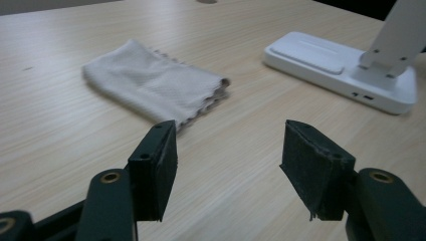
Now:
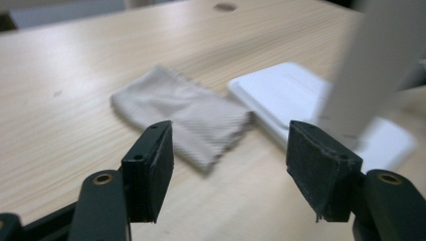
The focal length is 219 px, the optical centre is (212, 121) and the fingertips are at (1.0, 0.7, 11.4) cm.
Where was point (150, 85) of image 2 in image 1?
[124, 58]
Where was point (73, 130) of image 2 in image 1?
[43, 98]
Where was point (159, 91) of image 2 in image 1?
[132, 63]
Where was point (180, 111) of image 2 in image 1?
[153, 79]
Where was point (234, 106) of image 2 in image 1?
[208, 75]
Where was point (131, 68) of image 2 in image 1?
[107, 48]
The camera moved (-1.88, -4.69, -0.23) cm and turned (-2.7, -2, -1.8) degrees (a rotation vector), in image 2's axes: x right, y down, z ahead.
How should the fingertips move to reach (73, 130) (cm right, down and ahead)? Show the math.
Match in image 1: (43, 98)
Lens distortion: small
Without the rotation = (43, 98) rotated by (2.7, 2, 1.8) degrees = (55, 83)
Parallax in y = 83 - 130 = -47 px
Pixels from centre = 83 - 121 = -38 px
Depth = (focal length * move down - pixels from centre * move ahead) / parallax = (219 * (-4.69) - (-38) * (-0.23)) / (-47) = (-1027.11 - 8.74) / (-47) = -1035.85 / (-47) = 22.0 cm
Right of the camera ≈ -14.1 cm
Down from the camera ≈ 0.9 cm
Offset = (right, down, depth) - fingertips = (-14.1, 0.9, 22.0) - (1.0, 0.7, 11.4) = (-15.1, 0.2, 10.6) cm
Is that point where the fingertips would close? no
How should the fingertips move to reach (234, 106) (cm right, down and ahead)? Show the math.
Match in image 1: (208, 75)
Lens distortion: small
Without the rotation = (208, 75) rotated by (2.7, 2, 1.8) degrees = (217, 64)
Parallax in y = 64 - 106 = -42 px
Pixels from centre = 64 - 121 = -57 px
Depth = (focal length * move down - pixels from centre * move ahead) / parallax = (219 * (-4.69) - (-57) * (-0.23)) / (-42) = (-1027.11 - 13.11) / (-42) = -1040.22 / (-42) = 24.8 cm
Right of the camera = (x - centre x) * depth / focal length = (234 - 212) * 24.8 / 219 = 2.5 cm
Down from the camera = (y - centre y) * depth / focal length = (106 - 121) * 24.8 / 219 = -1.7 cm
Offset = (right, down, depth) - fingertips = (2.5, -1.7, 24.8) - (1.0, 0.7, 11.4) = (1.5, -2.4, 13.4) cm
Is that point where the fingertips would close? no
